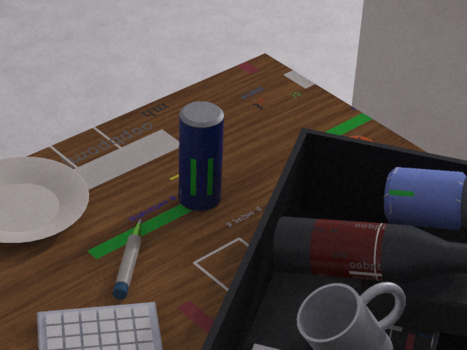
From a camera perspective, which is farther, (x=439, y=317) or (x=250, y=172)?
(x=250, y=172)

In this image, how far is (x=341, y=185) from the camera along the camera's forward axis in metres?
1.426

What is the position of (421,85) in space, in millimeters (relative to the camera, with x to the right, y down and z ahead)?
(296, -141, 1863)

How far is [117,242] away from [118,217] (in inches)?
1.84

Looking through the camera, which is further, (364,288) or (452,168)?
(452,168)

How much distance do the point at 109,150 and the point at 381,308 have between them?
493 mm

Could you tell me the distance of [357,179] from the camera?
1.414 meters

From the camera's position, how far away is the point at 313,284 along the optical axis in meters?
1.358

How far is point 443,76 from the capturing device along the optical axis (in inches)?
71.60

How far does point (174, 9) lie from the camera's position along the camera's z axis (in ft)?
10.249

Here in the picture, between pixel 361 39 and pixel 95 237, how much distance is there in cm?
70.2

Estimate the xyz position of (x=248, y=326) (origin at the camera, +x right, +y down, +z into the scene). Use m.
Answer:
(0.016, 0.164, 1.280)

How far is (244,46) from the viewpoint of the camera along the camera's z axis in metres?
2.985

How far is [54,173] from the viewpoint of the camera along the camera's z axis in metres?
1.491

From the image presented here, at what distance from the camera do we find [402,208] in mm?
1286

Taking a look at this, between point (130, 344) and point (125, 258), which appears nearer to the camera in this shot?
point (130, 344)

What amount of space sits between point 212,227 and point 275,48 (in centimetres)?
159.7
